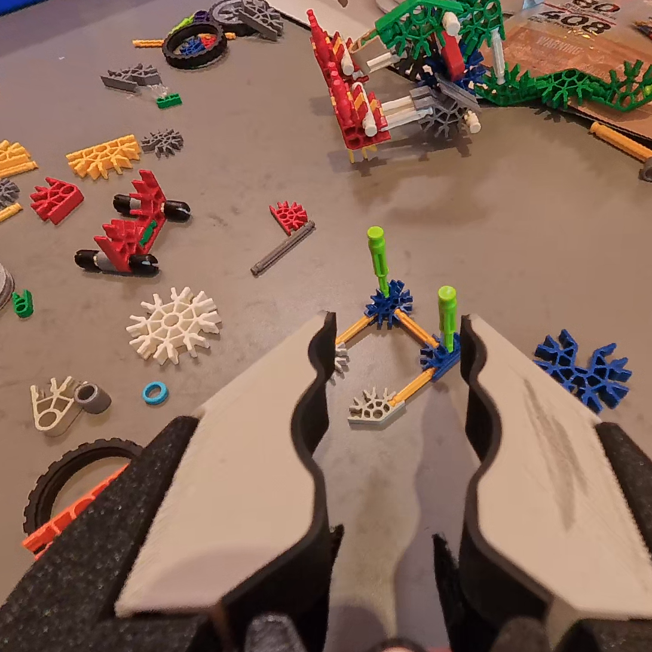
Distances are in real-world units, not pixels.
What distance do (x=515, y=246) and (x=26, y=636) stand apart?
0.727ft

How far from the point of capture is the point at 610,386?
0.167 metres

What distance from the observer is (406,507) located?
0.162m

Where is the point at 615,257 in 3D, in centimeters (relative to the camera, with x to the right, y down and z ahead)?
(13.8, -3.1, 21.2)

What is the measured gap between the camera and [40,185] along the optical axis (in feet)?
0.993

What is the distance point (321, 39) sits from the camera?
275 millimetres

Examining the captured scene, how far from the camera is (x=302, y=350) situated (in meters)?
0.117

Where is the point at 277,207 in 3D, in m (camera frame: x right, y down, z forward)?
(-0.022, -0.060, 0.267)

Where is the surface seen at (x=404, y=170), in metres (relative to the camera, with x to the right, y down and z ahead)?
(0.046, -0.083, 0.270)

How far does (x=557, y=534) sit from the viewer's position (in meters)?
0.064

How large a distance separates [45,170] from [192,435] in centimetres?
27.4

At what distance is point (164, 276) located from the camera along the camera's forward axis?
0.812 ft

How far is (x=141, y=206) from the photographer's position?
0.260 metres

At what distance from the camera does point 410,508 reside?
0.162m
